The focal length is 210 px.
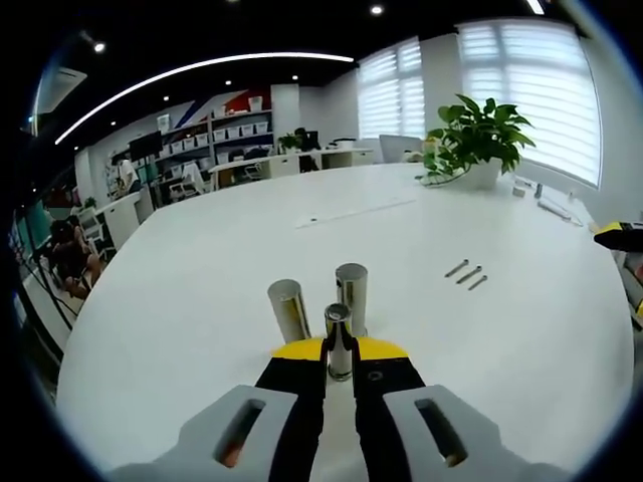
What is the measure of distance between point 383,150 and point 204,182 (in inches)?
143.65

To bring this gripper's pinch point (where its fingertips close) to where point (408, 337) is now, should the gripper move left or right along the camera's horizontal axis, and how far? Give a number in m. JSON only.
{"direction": "right", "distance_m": 0.056}

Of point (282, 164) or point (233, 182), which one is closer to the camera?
point (282, 164)

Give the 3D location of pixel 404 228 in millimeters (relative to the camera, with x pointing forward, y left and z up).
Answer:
(339, -115, 27)

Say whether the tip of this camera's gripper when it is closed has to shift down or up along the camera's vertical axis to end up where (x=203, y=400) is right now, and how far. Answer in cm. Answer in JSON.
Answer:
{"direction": "down", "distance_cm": 5.3}

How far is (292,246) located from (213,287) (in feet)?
0.417

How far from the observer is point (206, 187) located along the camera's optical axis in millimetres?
3526

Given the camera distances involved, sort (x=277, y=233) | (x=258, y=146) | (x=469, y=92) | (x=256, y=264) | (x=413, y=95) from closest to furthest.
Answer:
(x=256, y=264)
(x=277, y=233)
(x=469, y=92)
(x=413, y=95)
(x=258, y=146)

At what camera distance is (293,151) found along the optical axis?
310.2 centimetres

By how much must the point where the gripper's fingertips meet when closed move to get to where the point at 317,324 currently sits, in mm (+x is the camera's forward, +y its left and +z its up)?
(58, 18, -10)

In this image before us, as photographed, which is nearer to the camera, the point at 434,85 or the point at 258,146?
the point at 434,85

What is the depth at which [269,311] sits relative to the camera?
18.8cm

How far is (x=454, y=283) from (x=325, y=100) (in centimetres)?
617.8

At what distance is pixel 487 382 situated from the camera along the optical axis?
0.100 metres

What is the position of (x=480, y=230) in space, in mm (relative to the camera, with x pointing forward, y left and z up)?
(323, -267, 26)

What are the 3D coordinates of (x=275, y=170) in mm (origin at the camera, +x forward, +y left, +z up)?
(2625, 773, 986)

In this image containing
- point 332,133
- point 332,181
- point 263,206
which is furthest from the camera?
point 332,133

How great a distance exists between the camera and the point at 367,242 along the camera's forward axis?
0.302 m

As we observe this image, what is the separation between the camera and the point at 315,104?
4778 millimetres

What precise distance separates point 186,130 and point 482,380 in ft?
18.423

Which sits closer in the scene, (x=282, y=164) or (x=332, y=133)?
(x=282, y=164)

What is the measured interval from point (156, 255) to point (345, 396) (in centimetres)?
39.5

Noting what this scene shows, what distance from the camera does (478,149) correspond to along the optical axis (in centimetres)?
54.3

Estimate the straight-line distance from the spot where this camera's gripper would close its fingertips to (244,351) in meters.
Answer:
0.086

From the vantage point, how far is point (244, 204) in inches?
20.97

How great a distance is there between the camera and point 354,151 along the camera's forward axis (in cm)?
298.4

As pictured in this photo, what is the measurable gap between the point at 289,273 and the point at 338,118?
17.632 feet
